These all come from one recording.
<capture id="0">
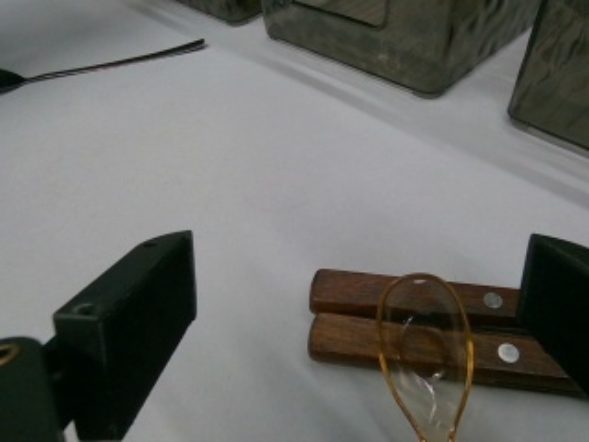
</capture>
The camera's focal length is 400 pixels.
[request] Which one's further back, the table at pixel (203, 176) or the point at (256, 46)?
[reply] The point at (256, 46)
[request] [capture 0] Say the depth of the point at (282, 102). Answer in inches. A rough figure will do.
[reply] 9 inches
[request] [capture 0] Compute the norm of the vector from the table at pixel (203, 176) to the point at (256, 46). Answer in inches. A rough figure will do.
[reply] 5 inches
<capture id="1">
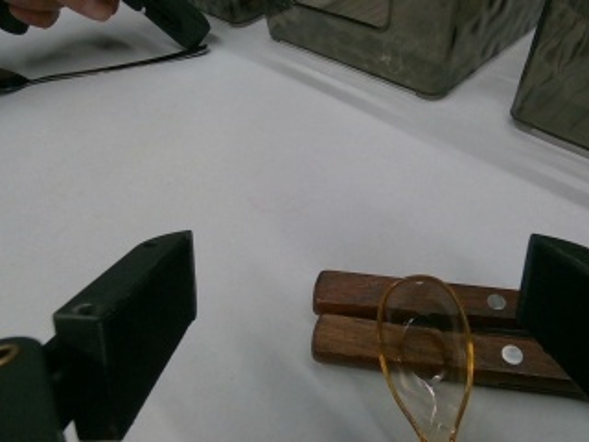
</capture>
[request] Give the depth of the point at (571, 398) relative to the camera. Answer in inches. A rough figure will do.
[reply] 5 inches
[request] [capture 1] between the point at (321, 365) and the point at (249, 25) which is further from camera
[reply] The point at (249, 25)
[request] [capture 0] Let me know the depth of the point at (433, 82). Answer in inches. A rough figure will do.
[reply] 8 inches
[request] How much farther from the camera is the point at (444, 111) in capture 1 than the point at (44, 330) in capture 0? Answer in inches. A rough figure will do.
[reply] 2 inches
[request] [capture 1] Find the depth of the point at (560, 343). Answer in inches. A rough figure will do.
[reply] 3 inches
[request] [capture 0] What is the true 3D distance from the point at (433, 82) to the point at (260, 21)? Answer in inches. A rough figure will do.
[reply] 7 inches
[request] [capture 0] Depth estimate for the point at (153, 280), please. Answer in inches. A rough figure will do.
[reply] 3 inches
